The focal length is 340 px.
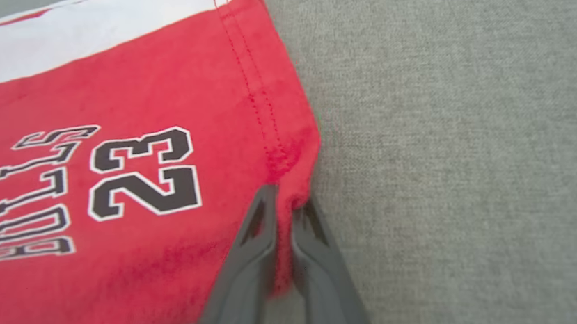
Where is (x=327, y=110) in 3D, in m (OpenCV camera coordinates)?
(0.013, -0.017, 0.116)

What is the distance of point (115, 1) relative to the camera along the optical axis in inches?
6.21

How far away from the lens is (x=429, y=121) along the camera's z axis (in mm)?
107

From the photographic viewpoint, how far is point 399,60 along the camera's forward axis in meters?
0.121

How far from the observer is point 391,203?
0.320 ft

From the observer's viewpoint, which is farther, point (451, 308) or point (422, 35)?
point (422, 35)

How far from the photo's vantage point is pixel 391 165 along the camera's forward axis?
0.337ft

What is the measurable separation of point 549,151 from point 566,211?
18mm

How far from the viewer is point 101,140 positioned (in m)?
0.115

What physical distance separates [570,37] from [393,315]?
11.3cm

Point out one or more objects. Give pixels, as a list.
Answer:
- leg hem (282,166)

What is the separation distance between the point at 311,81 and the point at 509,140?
66 mm

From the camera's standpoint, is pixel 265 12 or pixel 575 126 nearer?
pixel 575 126

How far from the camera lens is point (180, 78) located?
0.125 metres

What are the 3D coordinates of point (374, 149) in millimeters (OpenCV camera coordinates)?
(27, -4, 106)

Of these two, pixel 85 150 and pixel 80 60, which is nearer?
pixel 85 150

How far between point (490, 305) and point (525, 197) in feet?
0.103

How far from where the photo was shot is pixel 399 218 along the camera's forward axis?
9.5 cm
